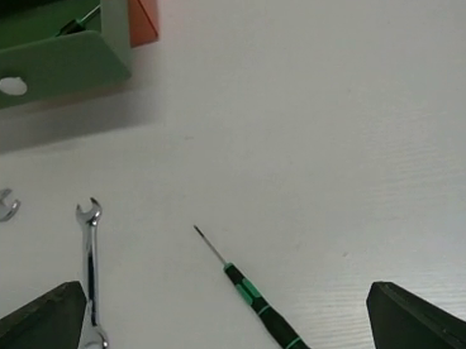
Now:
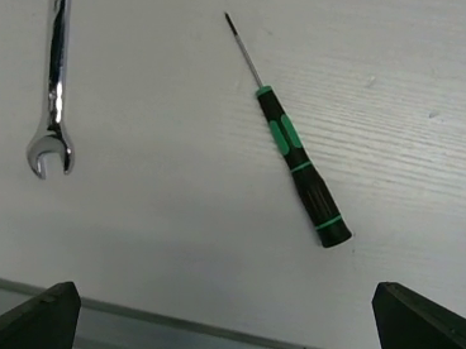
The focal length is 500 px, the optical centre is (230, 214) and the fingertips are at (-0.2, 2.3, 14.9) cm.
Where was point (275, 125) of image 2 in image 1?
[240, 287]
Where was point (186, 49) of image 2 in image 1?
[174, 255]
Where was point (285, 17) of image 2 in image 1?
[232, 218]
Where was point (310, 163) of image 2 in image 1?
[270, 306]
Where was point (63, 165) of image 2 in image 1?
out of view
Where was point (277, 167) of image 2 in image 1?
[249, 317]
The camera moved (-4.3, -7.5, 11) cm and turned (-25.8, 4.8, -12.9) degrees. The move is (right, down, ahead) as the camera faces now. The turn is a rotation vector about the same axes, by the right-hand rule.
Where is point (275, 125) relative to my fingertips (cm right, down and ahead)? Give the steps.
In image 1: (240, 287)
Lens distortion: small
Without the rotation = (240, 287) rotated by (25.8, -4.8, 12.9) degrees = (206, 54)
Parallax in y = 54 - 125 = -71 px
Pixels from centre = 54 - 214 = -160 px
Depth = (focal length * move down - pixels from centre * move ahead) / parallax = (500 * (-7.5) - (-160) * 11) / (-71) = (-3750 - (-1760)) / (-71) = -1990 / (-71) = 28.0 cm
Right of the camera = (x - centre x) * depth / focal length = (275 - 230) * 28.0 / 500 = 2.5 cm
Down from the camera = (y - centre y) * depth / focal length = (125 - 214) * 28.0 / 500 = -5.0 cm
From the fingertips = (right, down, depth) - fingertips = (2.5, -5.0, 28.0) - (-0.2, 2.3, 14.9) = (2.7, -7.3, 13.1) cm
Is that point where the fingertips would close? no
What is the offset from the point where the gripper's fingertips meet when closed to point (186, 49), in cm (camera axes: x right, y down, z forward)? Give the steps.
In image 1: (174, 255)
Lens distortion: small
Without the rotation = (174, 255) rotated by (25.8, -4.8, 12.9) degrees = (144, 1)
Parallax in y = 1 - 49 = -48 px
Pixels from centre = 1 - 214 = -213 px
Depth = (focal length * move down - pixels from centre * move ahead) / parallax = (500 * (-7.5) - (-213) * 11) / (-48) = (-3750 - (-2343)) / (-48) = -1407 / (-48) = 29.3 cm
Right of the camera = (x - centre x) * depth / focal length = (186 - 230) * 29.3 / 500 = -2.6 cm
Down from the camera = (y - centre y) * depth / focal length = (49 - 214) * 29.3 / 500 = -9.7 cm
From the fingertips = (right, down, depth) - fingertips = (-2.6, -9.7, 29.3) - (-0.2, 2.3, 14.9) = (-2.4, -12.0, 14.4) cm
Is that point where the fingertips would close? no
